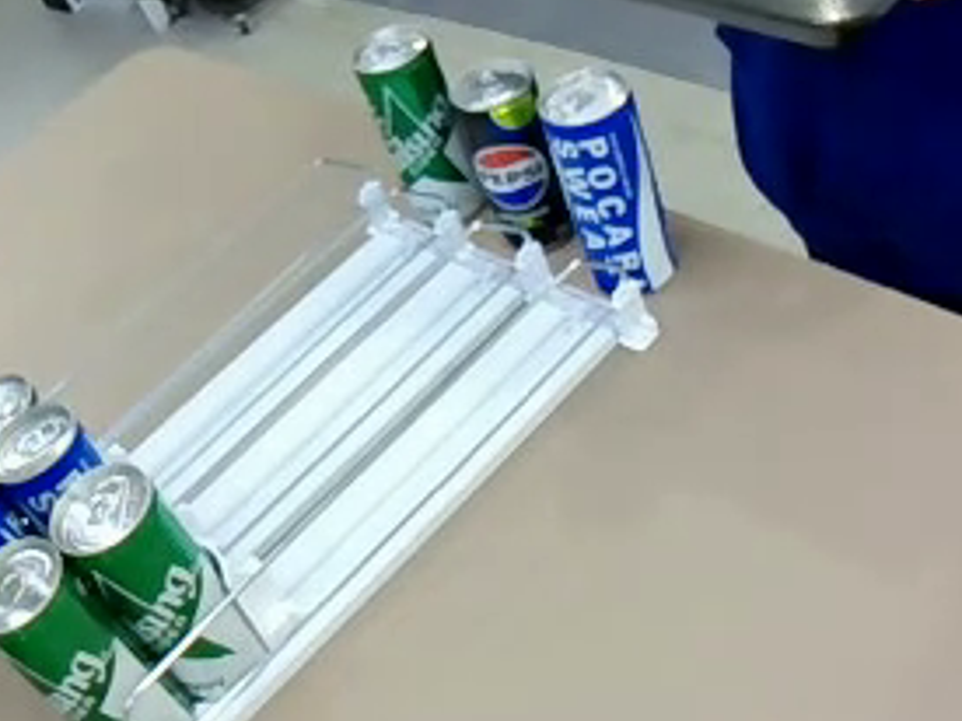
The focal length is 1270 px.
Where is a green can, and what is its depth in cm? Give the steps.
Position in the image: (117, 533)
Edge pixels: (116, 613), (201, 546)
Span in the image = sqrt((201 - 116)^2 + (613 - 546)^2) = 108 px
True span ≈ 5.0 cm
Depth = focal length * true span / span in the image = 1270 * 5.0 / 108 = 58.8 cm
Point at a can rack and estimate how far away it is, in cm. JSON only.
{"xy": [341, 414], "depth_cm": 74.3}
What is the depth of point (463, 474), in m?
0.68
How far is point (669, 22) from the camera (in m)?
2.53
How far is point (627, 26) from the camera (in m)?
2.57
